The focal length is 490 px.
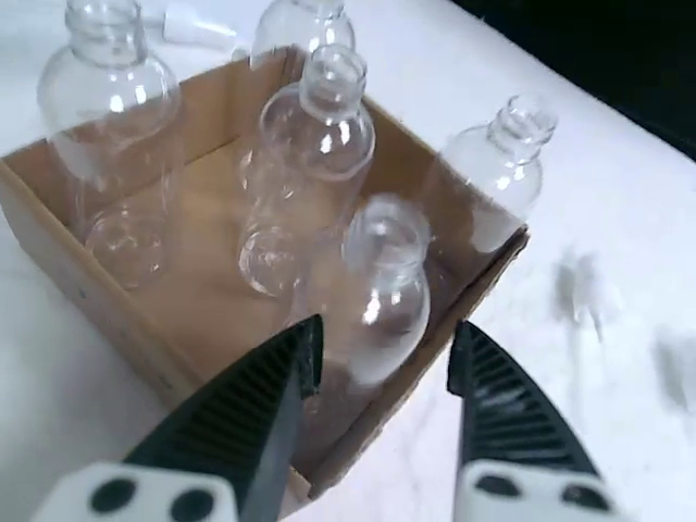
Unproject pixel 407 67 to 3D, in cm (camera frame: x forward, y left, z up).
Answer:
(36.9, -3.7, 14.5)

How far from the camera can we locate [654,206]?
0.362 m

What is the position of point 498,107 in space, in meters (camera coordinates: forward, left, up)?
(0.376, -0.107, 0.118)

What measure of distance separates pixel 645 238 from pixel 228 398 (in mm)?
329

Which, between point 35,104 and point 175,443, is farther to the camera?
point 35,104

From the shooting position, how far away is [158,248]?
233 mm

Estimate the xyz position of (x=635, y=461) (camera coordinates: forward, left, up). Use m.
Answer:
(0.242, -0.136, -0.098)

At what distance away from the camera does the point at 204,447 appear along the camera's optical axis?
0.282ft

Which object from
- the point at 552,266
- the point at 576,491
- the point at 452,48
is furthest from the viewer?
the point at 452,48

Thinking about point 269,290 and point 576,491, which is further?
point 269,290

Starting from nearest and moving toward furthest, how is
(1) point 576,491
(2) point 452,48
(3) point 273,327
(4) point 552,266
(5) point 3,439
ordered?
(1) point 576,491 → (5) point 3,439 → (3) point 273,327 → (4) point 552,266 → (2) point 452,48

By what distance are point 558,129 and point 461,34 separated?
0.120 m

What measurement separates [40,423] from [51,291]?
55mm

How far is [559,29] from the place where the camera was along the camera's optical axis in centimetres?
50.2

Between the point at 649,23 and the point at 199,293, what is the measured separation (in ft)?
1.572

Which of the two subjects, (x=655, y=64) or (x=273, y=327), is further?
(x=655, y=64)

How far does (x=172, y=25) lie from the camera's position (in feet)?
1.028

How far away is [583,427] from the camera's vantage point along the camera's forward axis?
0.243 meters

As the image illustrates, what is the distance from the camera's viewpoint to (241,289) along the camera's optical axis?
0.234 metres

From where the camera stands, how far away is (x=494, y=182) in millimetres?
172

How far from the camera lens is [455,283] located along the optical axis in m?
0.226

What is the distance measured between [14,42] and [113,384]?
0.701 feet

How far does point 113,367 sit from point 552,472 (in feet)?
0.570
